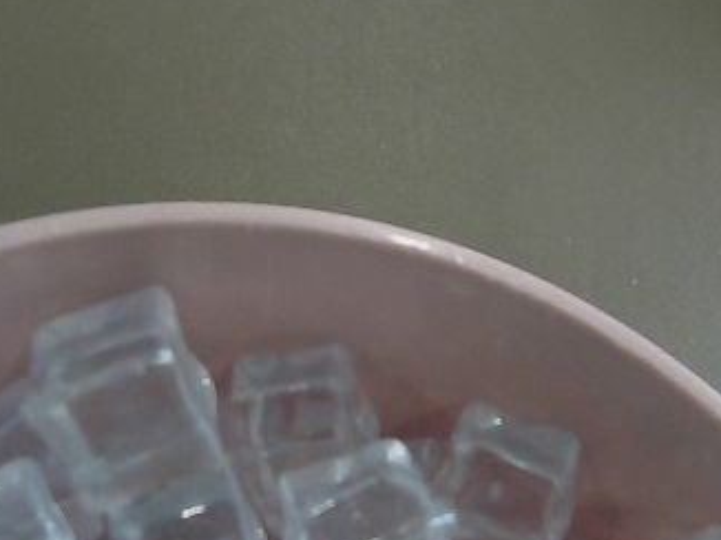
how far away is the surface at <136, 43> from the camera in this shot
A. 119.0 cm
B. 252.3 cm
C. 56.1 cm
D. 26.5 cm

D. 26.5 cm

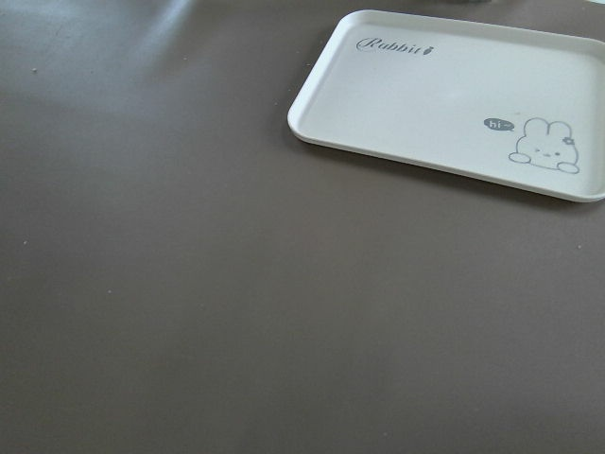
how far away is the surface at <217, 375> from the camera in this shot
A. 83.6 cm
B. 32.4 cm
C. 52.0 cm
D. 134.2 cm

B. 32.4 cm

